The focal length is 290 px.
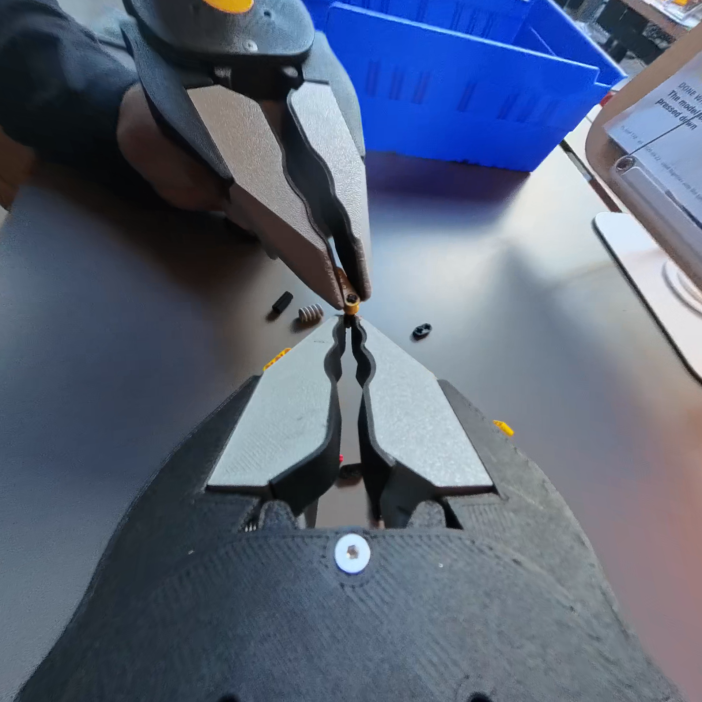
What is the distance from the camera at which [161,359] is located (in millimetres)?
177

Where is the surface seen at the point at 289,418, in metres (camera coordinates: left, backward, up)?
(0.017, -0.081, -0.019)

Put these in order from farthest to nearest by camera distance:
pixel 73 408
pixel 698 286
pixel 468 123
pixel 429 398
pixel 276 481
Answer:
pixel 468 123
pixel 698 286
pixel 73 408
pixel 429 398
pixel 276 481

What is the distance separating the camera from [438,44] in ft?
0.781

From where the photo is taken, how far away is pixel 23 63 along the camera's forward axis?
176 millimetres

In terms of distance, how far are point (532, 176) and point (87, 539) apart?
1.673 ft

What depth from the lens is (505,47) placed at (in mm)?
243

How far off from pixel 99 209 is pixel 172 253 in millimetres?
65

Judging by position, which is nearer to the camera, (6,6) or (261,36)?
(261,36)

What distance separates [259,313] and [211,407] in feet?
0.228

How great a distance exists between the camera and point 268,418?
0.265 ft

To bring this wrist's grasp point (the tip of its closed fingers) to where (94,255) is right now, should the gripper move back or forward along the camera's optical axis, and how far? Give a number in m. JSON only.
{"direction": "forward", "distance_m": 0.046}

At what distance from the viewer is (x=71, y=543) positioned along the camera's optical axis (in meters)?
0.132

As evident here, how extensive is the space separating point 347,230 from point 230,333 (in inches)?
4.36

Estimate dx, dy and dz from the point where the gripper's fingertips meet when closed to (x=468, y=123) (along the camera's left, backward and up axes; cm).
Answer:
(-12.1, -14.7, 21.8)

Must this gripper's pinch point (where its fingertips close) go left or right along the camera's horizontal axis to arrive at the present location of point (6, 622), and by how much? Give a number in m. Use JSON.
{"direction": "left", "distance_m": 0.138}

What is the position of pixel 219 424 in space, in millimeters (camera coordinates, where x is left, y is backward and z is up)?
(35, -79, -20)

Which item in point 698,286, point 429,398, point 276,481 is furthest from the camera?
point 698,286

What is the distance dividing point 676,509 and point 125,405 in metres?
0.356

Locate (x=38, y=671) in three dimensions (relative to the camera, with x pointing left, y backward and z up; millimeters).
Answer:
(44, -41, -45)

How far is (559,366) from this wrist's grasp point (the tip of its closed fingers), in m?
0.189

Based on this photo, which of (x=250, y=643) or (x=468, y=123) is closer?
(x=250, y=643)

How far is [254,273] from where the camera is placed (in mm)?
218

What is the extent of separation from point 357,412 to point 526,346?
155 mm

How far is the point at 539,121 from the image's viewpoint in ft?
0.996

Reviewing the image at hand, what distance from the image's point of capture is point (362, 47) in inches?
9.26

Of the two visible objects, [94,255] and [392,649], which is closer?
[392,649]
